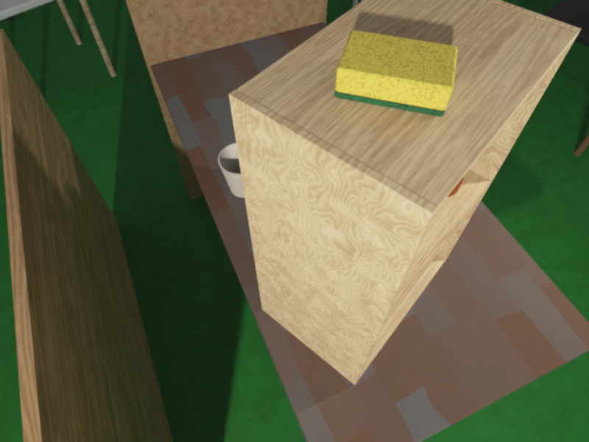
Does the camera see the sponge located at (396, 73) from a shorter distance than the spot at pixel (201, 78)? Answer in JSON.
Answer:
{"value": true}
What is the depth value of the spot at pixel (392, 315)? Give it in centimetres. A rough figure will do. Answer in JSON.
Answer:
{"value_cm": 77}
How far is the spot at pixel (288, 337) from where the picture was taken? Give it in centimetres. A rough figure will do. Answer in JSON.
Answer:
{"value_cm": 76}
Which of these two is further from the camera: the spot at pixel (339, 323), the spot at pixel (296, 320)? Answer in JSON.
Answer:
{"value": "spot at pixel (296, 320)"}
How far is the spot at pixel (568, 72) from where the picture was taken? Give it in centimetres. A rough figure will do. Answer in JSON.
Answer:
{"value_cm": 220}
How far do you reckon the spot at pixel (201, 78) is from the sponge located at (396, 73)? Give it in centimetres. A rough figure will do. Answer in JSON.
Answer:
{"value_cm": 93}
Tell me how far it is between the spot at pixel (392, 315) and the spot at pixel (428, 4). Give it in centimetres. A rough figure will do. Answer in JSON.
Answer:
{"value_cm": 51}
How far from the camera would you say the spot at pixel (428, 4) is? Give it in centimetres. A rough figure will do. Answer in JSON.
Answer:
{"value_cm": 48}
